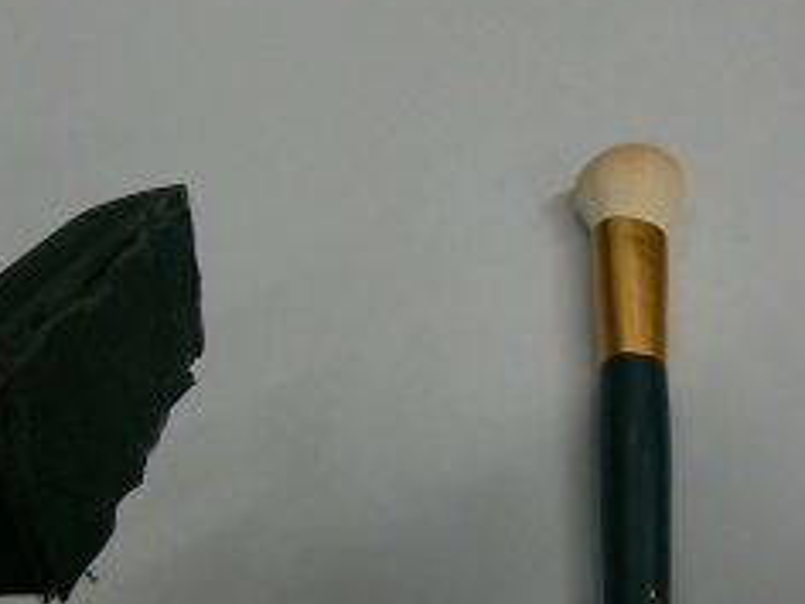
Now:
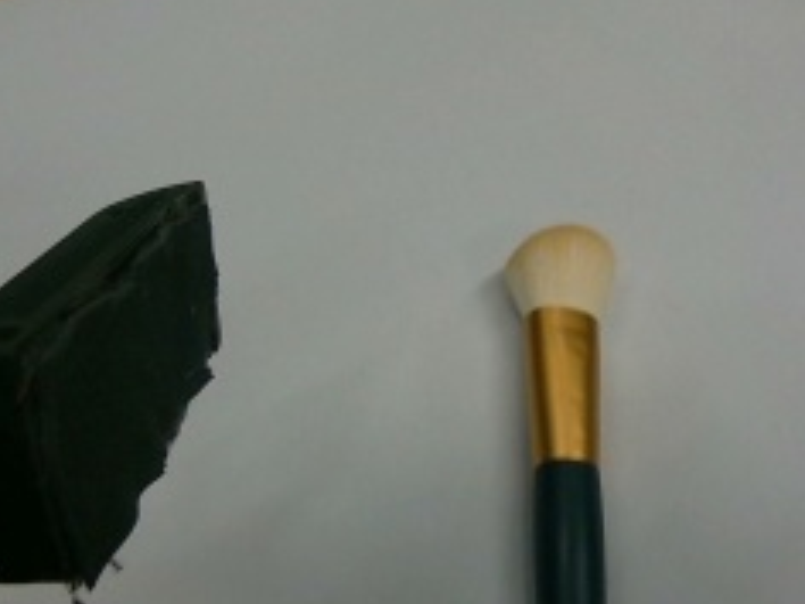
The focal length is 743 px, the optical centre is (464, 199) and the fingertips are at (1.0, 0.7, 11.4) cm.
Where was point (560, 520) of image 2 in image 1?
[628, 410]
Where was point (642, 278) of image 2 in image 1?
[706, 212]
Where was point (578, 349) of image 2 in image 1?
[647, 256]
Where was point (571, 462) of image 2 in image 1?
[640, 356]
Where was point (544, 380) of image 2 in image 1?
[612, 283]
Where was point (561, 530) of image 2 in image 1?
[629, 419]
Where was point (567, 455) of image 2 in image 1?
[636, 351]
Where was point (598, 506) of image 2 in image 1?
[665, 406]
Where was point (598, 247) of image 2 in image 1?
[668, 167]
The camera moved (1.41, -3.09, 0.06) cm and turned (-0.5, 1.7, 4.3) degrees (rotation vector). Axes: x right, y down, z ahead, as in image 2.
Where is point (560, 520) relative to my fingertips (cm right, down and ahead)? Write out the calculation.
Same point in image 1: (628, 410)
Lens distortion: small
With the camera's turn undone = (628, 410) rotated by (0.5, -1.7, -4.3) degrees = (620, 390)
Parallax in y = 390 - 520 = -130 px
Pixels from centre = 390 - 199 = 191 px
Depth = (focal length · move down - pixels from centre · move ahead) / parallax = (743 · (-3.09) - 191 · 0.06) / (-130) = (-2295.87 - 11.46) / (-130) = -2307.33 / (-130) = 17.7 cm
Right of the camera = (x - centre x) · depth / focal length = (560 - 464) · 17.7 / 743 = 2.3 cm
Down from the camera = (y - centre y) · depth / focal length = (520 - 199) · 17.7 / 743 = 7.6 cm
Offset = (right, down, depth) - fingertips = (2.3, 7.6, 17.7) - (1.0, 0.7, 11.4) = (1.3, 6.9, 6.3) cm
Is that point where the fingertips would close? no
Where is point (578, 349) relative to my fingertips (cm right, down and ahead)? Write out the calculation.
Same point in image 1: (647, 256)
Lens distortion: small
With the camera's turn undone = (647, 256) rotated by (0.5, -1.7, -4.3) degrees = (627, 236)
Parallax in y = 236 - 349 = -113 px
Pixels from centre = 236 - 199 = 37 px
Depth = (focal length · move down - pixels from centre · move ahead) / parallax = (743 · (-3.09) - 37 · 0.06) / (-113) = (-2295.87 - 2.22) / (-113) = -2298.09 / (-113) = 20.3 cm
Right of the camera = (x - centre x) · depth / focal length = (578 - 464) · 20.3 / 743 = 3.1 cm
Down from the camera = (y - centre y) · depth / focal length = (349 - 199) · 20.3 / 743 = 4.1 cm
Offset = (right, down, depth) - fingertips = (3.1, 4.1, 20.3) - (1.0, 0.7, 11.4) = (2.1, 3.4, 8.9) cm
Is that point where the fingertips would close? no
